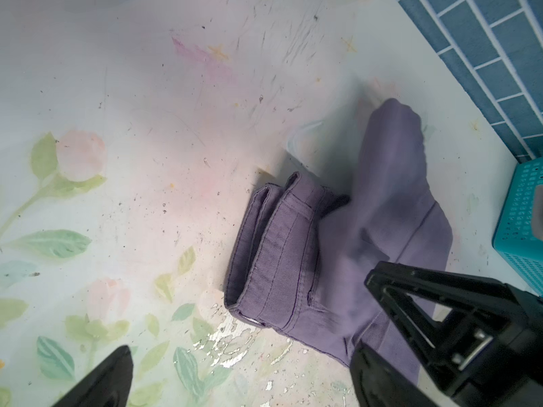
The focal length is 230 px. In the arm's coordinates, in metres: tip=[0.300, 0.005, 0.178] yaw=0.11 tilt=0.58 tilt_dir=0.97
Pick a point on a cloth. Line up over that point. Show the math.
Cloth: pixel (313, 239)
Going straight down, the gripper lands at: (183, 257)
Gap right in the picture ≈ 0.149 m
Gap up in the picture ≈ 0.014 m
Picture right, in the arm's axes = (cos(yaw), sin(yaw)) = (cos(0.11), sin(0.11)) = (0.994, 0.110)
Picture up, in the arm's axes = (-sin(yaw), cos(yaw)) = (-0.110, 0.994)
Move = gap right · picture right + gap up · picture up = 0.149 · (0.994, 0.110) + 0.014 · (-0.110, 0.994) = (0.147, 0.030) m
Target = tip + move = (0.300, 0.005) + (0.147, 0.030) = (0.447, 0.035) m
Distance to move = √(0.147² + 0.030²) = 0.150 m
Lined up before moving (within 0.02 m)? 0.150 ≥ 0.02, so no
